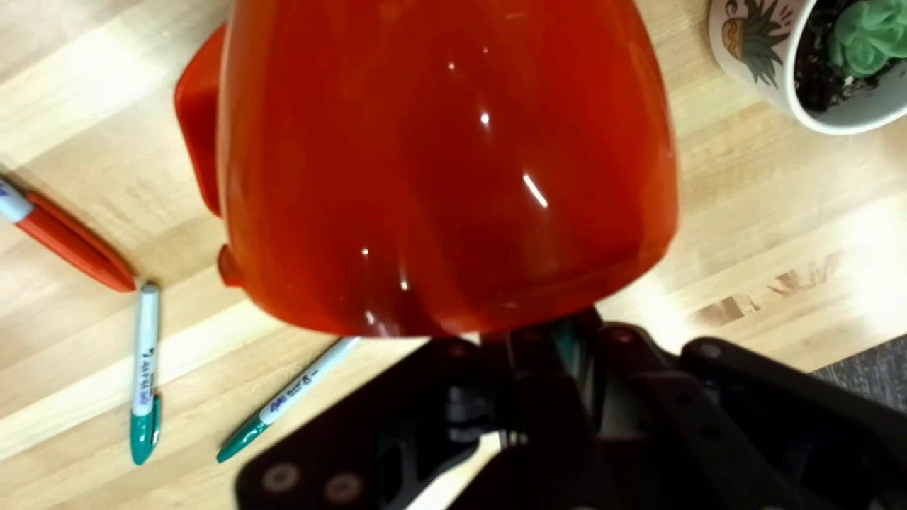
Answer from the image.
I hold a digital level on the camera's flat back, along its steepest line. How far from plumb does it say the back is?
About 52°.
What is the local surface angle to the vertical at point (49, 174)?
About 90°.
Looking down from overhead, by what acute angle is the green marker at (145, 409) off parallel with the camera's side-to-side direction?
About 71°.
